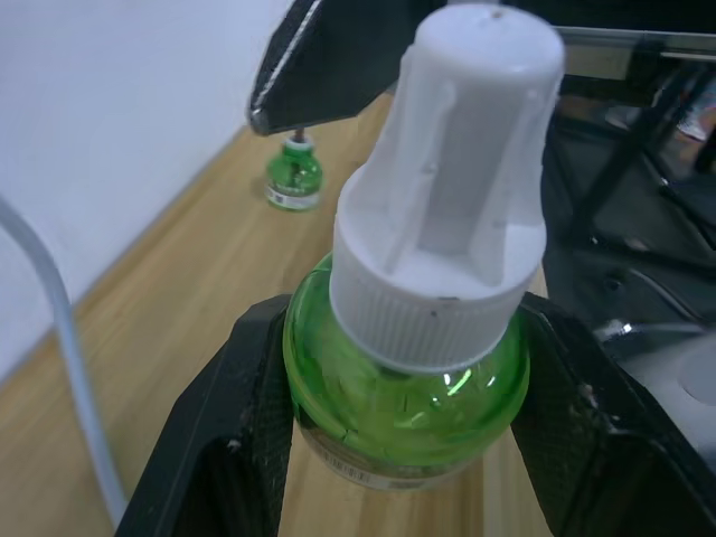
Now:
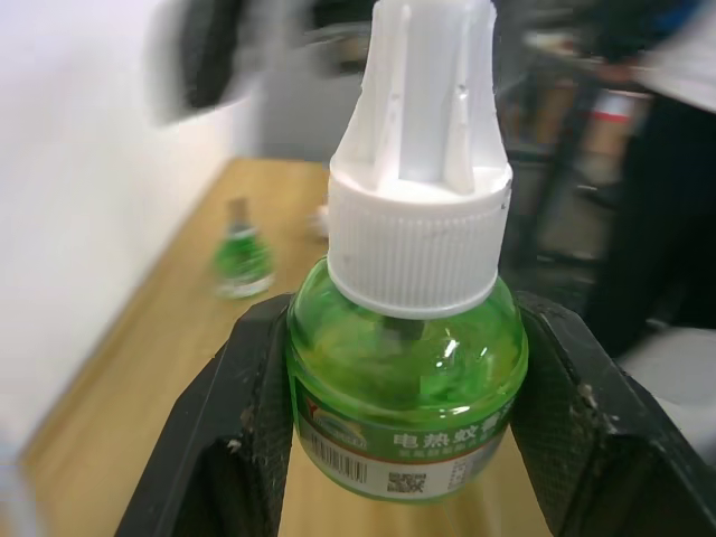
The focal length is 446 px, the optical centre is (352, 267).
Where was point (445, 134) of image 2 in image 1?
moved
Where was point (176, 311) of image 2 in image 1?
[224, 210]
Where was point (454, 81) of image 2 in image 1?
moved
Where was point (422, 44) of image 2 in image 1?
moved
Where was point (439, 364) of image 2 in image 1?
moved
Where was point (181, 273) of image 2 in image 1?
[234, 176]
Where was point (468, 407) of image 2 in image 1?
moved
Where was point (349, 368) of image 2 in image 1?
moved
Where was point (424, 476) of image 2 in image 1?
moved
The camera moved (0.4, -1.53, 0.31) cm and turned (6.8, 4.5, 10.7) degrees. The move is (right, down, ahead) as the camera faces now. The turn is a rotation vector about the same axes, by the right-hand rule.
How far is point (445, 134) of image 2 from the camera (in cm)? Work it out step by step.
Same point in image 1: it moved, so can't triangulate
Depth by eye ≈ 5.9 cm
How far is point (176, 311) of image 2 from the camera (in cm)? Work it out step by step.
Same point in image 1: (224, 210)
Lens distortion: small
Without the rotation = (224, 210) rotated by (-6.8, -4.5, -10.7) degrees = (182, 291)
Shift in y = 291 − 311 = -20 px
Pixels from centre = 291 − 267 = 24 px
Depth = (focal length × move down − pixels from centre × move ahead) / shift = (446 × (-1.53) − 24 × 0.31) / (-20) = (-682.38 − 7.44) / (-20) = -689.82 / (-20) = 34.5 cm
